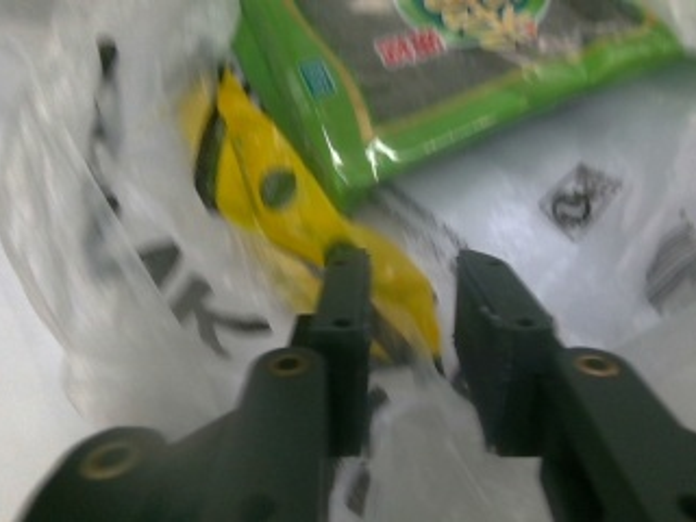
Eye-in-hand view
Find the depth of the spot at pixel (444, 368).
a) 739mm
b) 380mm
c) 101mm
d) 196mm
c)
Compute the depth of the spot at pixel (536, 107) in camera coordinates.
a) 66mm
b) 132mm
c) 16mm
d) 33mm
b)
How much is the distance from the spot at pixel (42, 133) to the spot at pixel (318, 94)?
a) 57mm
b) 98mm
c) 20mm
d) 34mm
b)
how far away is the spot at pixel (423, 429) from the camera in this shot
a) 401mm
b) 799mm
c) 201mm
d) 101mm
d)
